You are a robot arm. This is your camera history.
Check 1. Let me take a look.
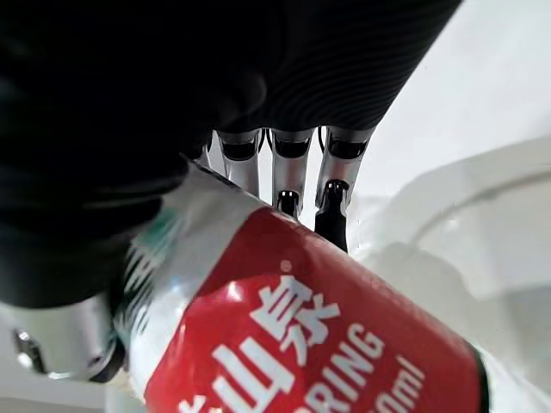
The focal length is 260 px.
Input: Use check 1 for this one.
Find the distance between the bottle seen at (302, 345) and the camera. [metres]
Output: 0.059 m
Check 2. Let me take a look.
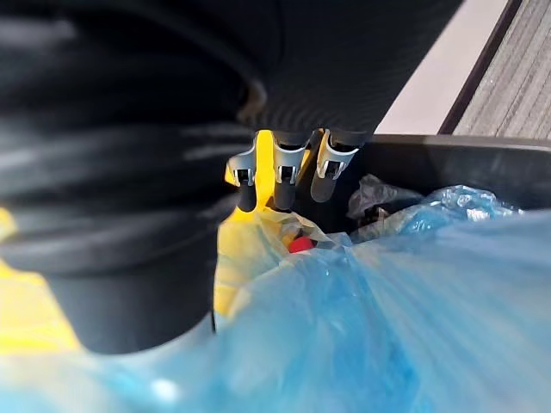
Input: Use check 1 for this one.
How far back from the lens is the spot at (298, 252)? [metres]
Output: 0.070 m
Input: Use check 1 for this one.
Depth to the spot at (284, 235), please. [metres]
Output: 0.073 m
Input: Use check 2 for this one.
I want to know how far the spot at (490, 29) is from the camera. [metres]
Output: 0.555 m
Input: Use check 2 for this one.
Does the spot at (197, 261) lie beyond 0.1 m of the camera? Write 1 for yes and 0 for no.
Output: 0
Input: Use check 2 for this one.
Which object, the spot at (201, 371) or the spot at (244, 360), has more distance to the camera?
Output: the spot at (244, 360)
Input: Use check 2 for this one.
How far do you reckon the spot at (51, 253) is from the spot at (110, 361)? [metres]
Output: 0.031 m
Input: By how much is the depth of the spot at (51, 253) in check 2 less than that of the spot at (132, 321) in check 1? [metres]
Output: 0.021 m
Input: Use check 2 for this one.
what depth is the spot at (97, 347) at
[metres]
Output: 0.060 m
